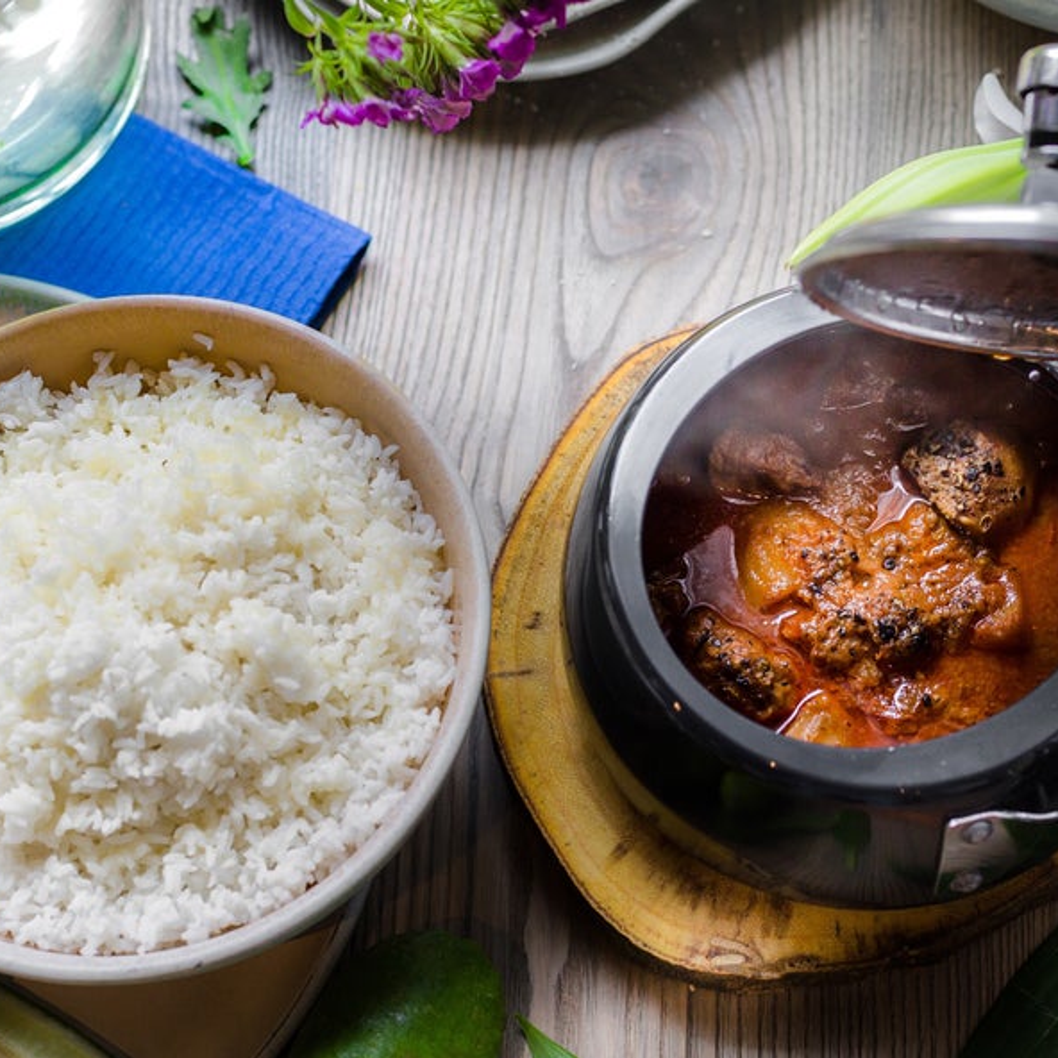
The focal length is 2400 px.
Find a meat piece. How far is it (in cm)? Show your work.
Location: (973, 478)
Opposite edges: (915, 442), (1028, 515)
Apparent span = √((1028 − 915)² + (515 − 442)²) = 135 px
Real span ≈ 4.5 cm
Depth = focal length × real span ÷ apparent span = 2400 × 4.5 ÷ 135 = 80.0 cm
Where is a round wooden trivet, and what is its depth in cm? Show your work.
Location: (631, 842)
Opposite edges: (492, 622), (948, 949)
Apparent span = √((948 − 492)² + (949 − 622)²) = 561 px
Real span ≈ 19.3 cm
Depth = focal length × real span ÷ apparent span = 2400 × 19.3 ÷ 561 = 82.6 cm
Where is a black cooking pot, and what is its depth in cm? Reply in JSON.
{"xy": [824, 785], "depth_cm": 73.3}
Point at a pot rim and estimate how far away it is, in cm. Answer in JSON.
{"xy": [880, 765], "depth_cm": 73.5}
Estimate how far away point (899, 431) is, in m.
0.82
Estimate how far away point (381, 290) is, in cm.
93.2
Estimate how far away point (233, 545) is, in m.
0.78
